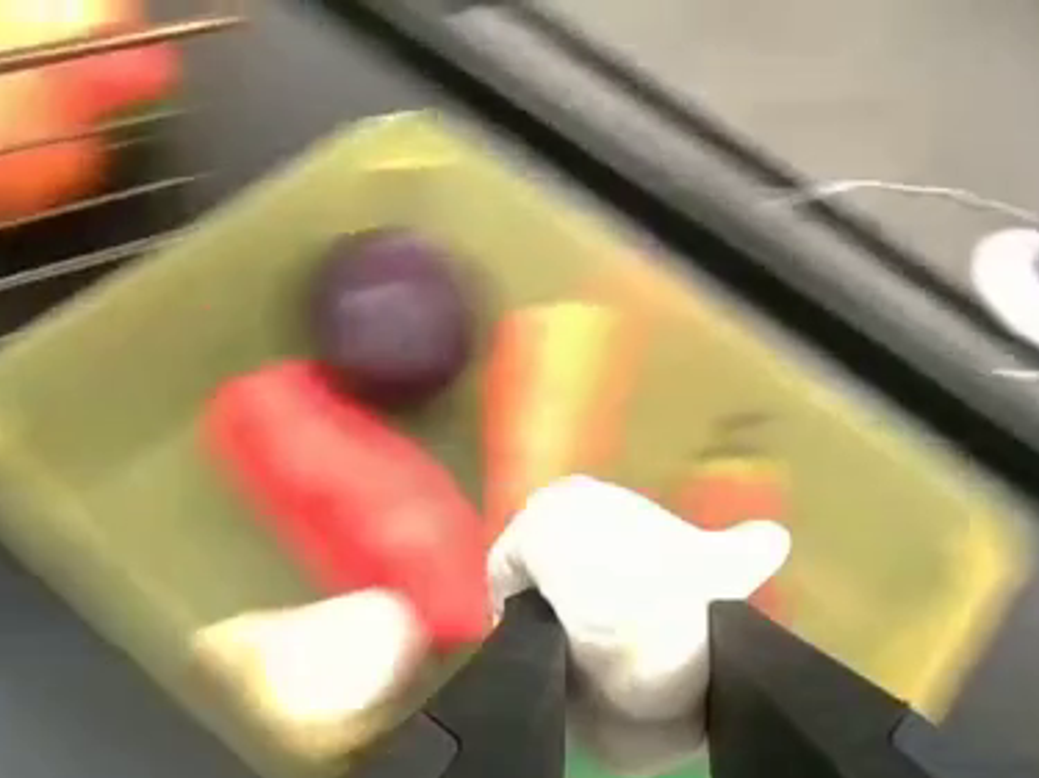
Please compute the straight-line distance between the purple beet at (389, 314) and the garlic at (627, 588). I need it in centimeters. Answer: Straight line: 20.9cm.
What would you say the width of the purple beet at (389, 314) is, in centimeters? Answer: Just about 5.8cm.
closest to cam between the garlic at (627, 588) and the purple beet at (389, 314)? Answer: That's the garlic.
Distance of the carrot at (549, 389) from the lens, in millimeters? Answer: It's about 303mm away.
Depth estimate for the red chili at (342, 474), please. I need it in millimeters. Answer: I'd estimate 281mm.
